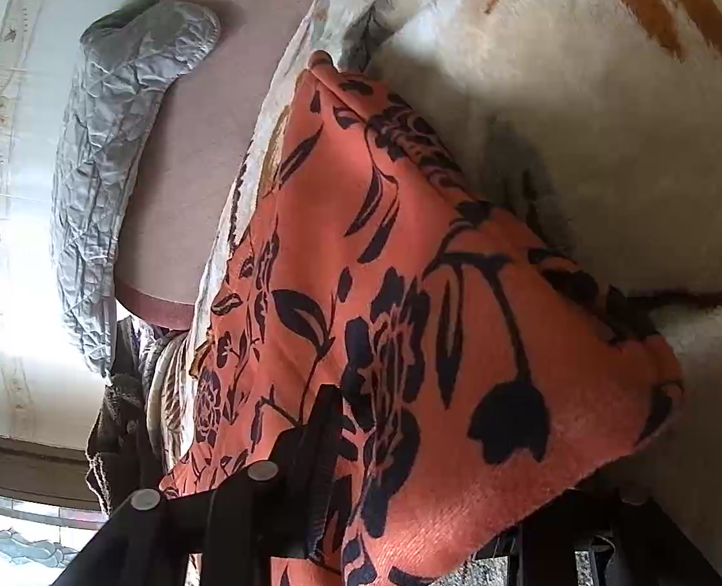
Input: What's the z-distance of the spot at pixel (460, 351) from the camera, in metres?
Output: 0.073
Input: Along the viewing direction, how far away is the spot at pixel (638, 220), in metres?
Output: 0.070
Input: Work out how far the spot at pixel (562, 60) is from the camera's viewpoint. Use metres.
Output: 0.081
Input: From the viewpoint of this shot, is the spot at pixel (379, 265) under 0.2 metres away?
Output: Yes.
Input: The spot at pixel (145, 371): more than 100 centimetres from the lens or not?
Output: No.
